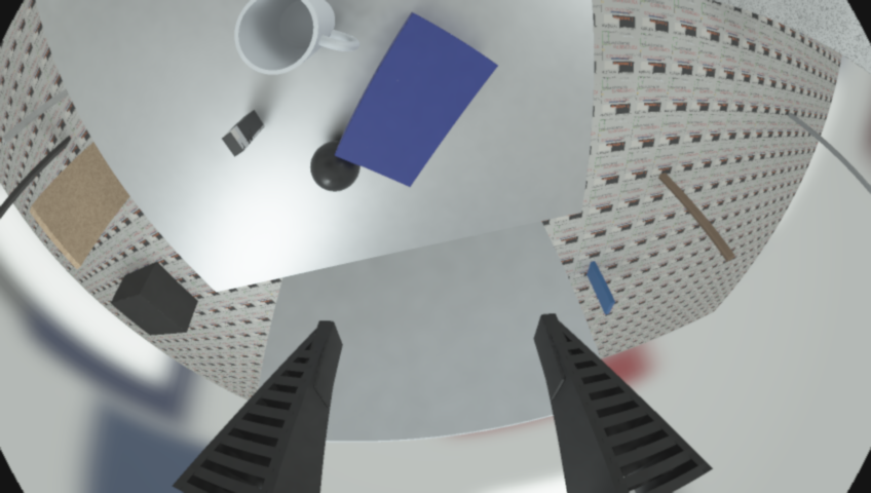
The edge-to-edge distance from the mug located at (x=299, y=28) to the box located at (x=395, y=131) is 2.9 cm.
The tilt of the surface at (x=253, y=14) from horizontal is 89 degrees.
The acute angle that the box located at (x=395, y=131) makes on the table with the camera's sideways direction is 58 degrees.
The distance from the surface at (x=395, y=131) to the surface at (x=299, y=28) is 17.5 cm.
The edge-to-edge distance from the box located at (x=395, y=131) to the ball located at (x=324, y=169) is 0.6 cm.
